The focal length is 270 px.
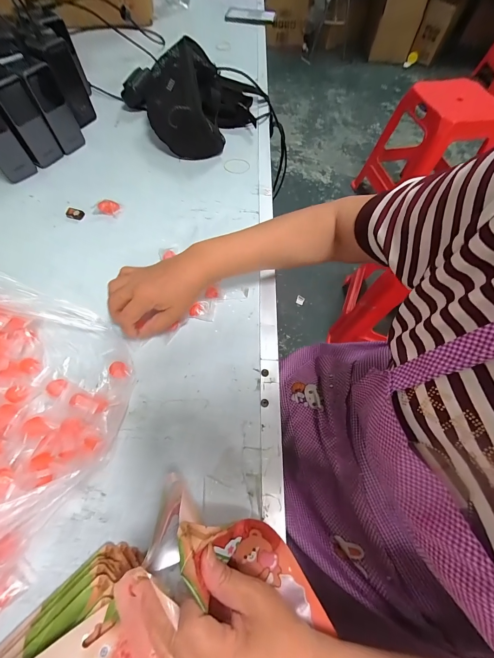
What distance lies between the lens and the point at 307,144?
2.054 meters

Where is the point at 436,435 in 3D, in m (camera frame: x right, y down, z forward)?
(0.146, 0.082, 0.209)

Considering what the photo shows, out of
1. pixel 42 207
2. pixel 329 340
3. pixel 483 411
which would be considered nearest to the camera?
pixel 483 411

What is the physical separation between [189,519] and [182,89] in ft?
2.082

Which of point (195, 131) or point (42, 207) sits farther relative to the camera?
point (195, 131)

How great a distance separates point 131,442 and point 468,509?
318 millimetres

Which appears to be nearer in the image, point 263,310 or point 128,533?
point 128,533

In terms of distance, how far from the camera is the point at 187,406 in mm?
339

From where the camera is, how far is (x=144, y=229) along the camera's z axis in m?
0.478

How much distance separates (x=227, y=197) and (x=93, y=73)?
61.8cm

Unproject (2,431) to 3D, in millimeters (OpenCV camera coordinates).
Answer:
(-264, 111, 294)

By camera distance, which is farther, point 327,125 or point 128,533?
point 327,125

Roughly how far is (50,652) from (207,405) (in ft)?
0.735

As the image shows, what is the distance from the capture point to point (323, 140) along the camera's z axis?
6.916ft

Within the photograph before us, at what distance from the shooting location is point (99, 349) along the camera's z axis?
36.8 centimetres

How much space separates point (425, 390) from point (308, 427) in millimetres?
211

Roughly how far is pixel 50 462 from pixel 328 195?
6.122 ft

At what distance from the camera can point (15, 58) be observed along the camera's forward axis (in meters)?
0.442

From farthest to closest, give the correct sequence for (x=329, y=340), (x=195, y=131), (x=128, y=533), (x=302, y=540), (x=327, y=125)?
(x=327, y=125) > (x=329, y=340) > (x=195, y=131) > (x=302, y=540) > (x=128, y=533)

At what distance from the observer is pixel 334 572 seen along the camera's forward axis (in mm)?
352

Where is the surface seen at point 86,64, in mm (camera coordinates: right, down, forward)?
(-421, -693, 713)

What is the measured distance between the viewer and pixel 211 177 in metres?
0.540

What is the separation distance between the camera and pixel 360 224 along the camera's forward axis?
0.319 m
